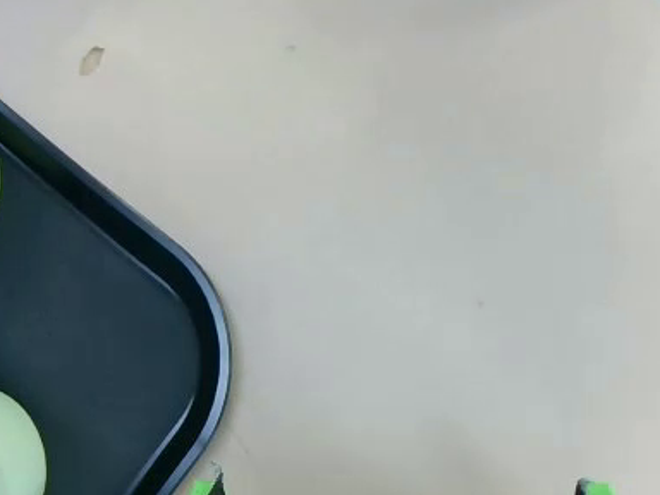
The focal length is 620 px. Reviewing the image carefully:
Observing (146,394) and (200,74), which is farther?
(200,74)

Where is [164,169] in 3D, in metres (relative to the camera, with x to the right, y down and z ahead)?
(-0.073, -0.035, 0.269)

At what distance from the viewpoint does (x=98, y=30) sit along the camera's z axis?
0.289 metres

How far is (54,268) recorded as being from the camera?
9.98 inches

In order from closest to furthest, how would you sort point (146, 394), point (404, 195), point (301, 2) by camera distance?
point (146, 394) < point (404, 195) < point (301, 2)

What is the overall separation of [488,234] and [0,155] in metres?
0.229

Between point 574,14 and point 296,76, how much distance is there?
0.501 feet

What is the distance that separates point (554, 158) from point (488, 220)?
47 mm

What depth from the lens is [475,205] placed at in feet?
0.884

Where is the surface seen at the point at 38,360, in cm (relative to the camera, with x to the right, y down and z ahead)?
(-12.4, 4.4, 24.3)

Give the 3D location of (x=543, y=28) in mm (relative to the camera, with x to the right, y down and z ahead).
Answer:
(107, -116, 299)

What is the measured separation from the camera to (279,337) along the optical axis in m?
0.251

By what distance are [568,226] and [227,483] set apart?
0.606 ft

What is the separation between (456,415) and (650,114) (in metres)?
0.184

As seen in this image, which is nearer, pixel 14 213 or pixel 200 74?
pixel 14 213

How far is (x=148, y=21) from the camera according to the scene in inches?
11.45

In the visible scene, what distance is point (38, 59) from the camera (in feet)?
0.934

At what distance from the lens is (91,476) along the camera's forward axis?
230 millimetres

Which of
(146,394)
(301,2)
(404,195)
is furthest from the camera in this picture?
(301,2)

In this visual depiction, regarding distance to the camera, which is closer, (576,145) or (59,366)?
(59,366)

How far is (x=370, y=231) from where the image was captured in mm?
264

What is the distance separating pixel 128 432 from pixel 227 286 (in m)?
0.072

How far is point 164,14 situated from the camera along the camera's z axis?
29.2 centimetres
